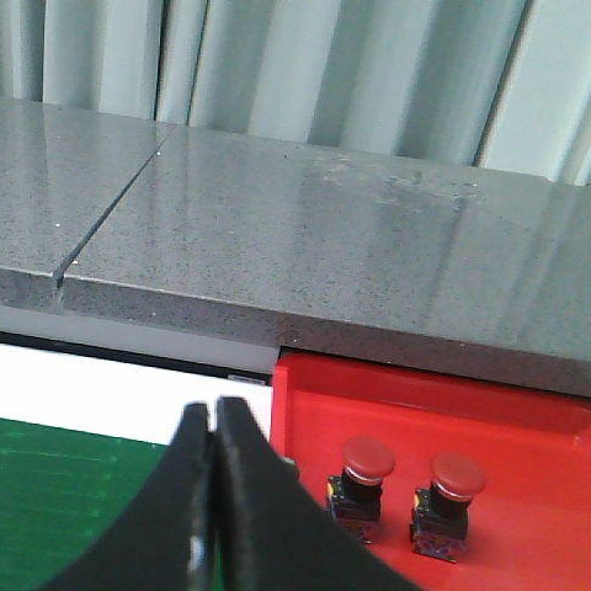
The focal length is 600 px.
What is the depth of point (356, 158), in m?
1.11
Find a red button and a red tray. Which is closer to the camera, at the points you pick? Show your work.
Red button: at (368, 458), depth: about 42.9 cm
Red tray: at (538, 530), depth: about 48.6 cm
Comparison: 42.9 < 48.6
Closer: red button
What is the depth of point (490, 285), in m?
0.68
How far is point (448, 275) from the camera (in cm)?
68.7
